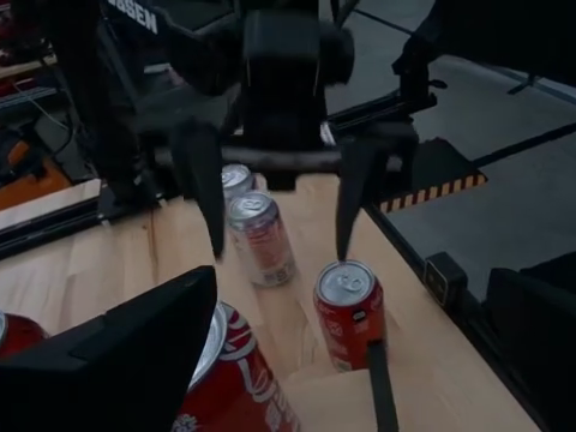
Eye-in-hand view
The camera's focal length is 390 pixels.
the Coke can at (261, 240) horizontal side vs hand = left
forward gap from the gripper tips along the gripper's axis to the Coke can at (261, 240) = 34 centimeters
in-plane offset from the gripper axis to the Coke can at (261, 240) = left 8 centimeters, down 13 centimeters
